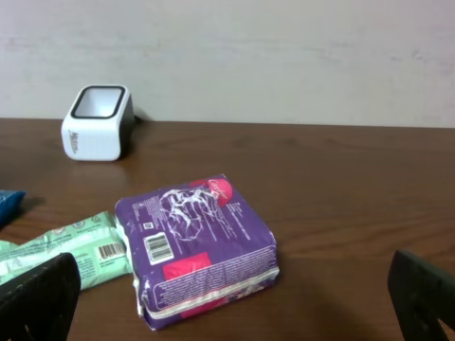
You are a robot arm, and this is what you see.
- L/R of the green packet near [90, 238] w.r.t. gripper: left
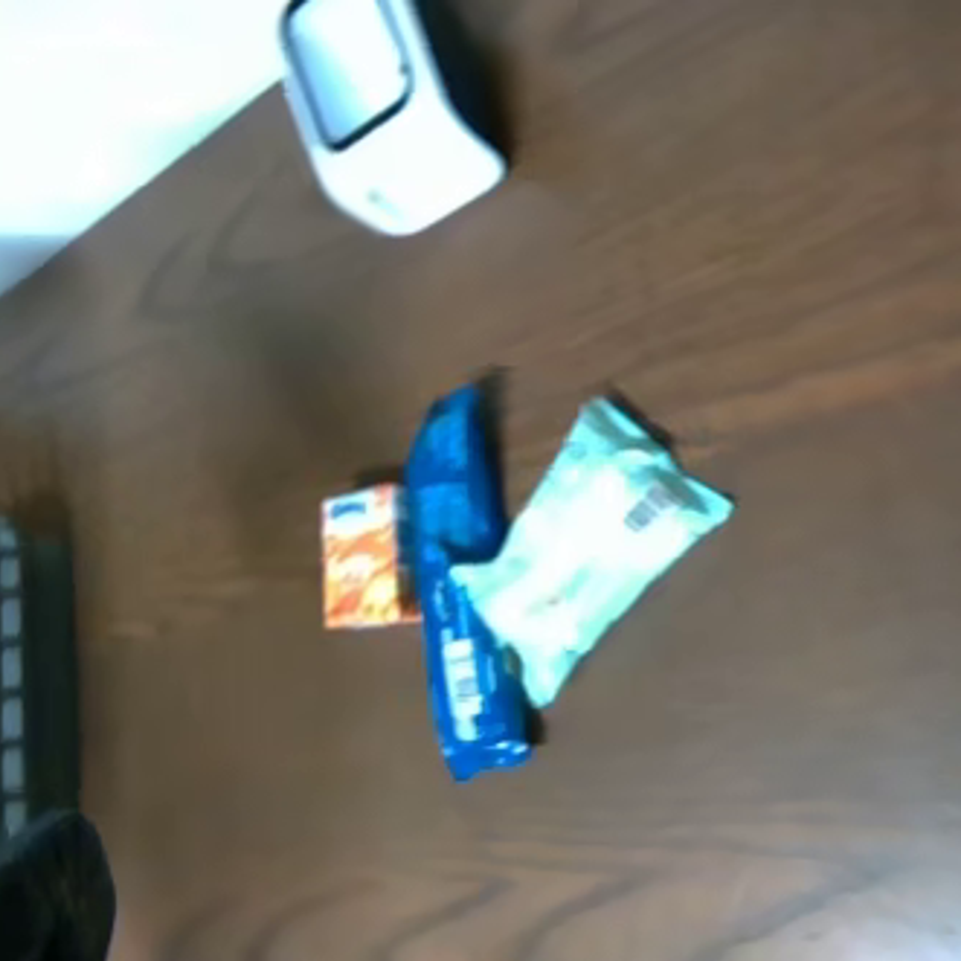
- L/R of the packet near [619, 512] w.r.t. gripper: right
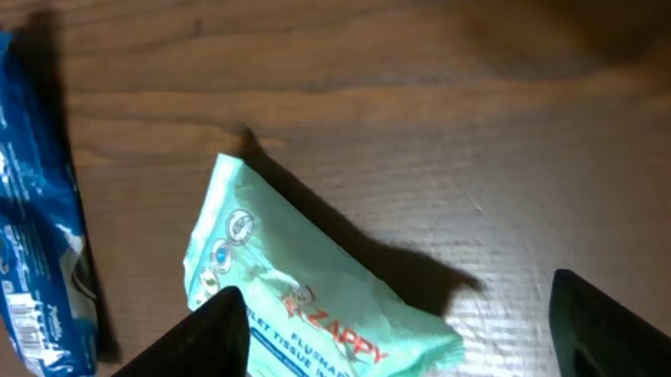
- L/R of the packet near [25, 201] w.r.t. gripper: left
